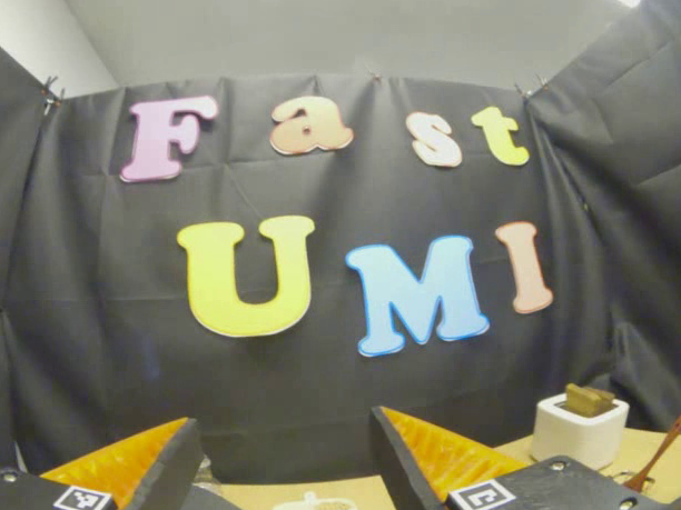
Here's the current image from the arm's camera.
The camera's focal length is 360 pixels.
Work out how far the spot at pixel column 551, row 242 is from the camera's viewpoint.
111.0 centimeters.
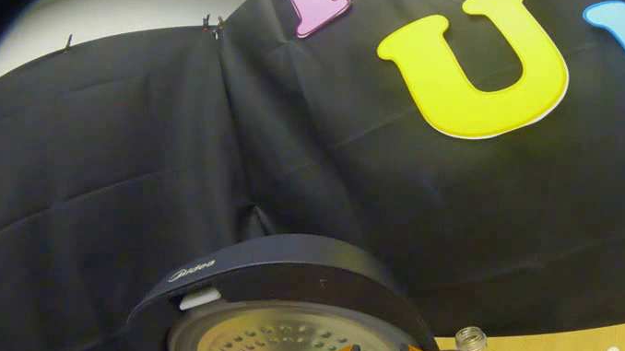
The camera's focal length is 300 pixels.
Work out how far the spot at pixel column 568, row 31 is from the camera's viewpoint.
30.9 centimeters.
